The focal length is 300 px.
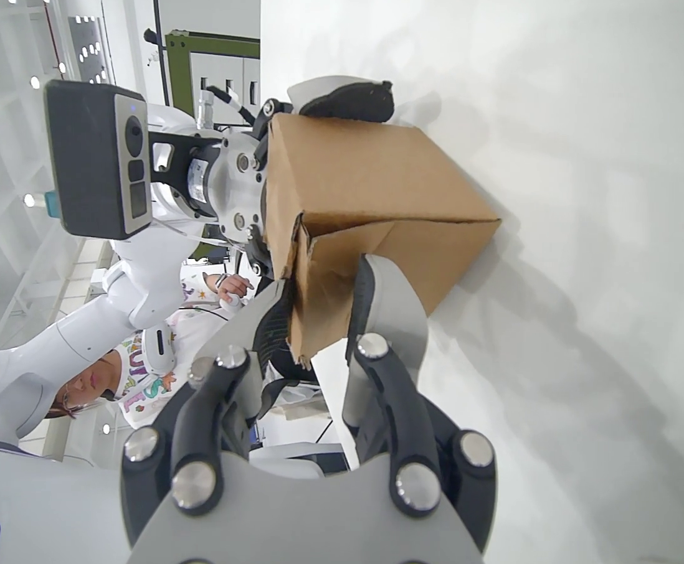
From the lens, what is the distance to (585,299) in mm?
100

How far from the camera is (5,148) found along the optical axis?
3.688 metres

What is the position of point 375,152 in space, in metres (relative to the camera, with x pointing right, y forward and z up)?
(0.015, 0.134, 0.059)

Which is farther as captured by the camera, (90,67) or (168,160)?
(90,67)

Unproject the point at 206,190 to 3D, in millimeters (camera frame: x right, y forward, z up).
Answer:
(-97, 203, 66)

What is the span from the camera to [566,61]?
3.61 inches

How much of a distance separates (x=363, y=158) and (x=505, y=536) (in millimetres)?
198

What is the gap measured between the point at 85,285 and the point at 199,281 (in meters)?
5.576

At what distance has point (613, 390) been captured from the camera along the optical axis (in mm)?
96

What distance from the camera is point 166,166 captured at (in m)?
0.204

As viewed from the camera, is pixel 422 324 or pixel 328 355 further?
pixel 328 355

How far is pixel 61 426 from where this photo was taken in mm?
3596

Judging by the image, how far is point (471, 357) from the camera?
0.153 metres

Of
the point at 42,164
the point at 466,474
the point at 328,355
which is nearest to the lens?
the point at 466,474

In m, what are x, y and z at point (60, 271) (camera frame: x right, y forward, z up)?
(-4.962, 4.712, 0.180)

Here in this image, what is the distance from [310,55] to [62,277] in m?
6.595

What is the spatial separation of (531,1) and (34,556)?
1.922ft

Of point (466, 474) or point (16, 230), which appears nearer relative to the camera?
point (466, 474)

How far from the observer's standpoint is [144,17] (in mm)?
4266

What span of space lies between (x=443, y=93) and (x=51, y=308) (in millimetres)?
6381

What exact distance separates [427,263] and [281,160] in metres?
0.078

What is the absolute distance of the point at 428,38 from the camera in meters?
0.143

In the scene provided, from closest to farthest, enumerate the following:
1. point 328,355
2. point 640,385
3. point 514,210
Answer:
point 640,385 → point 514,210 → point 328,355
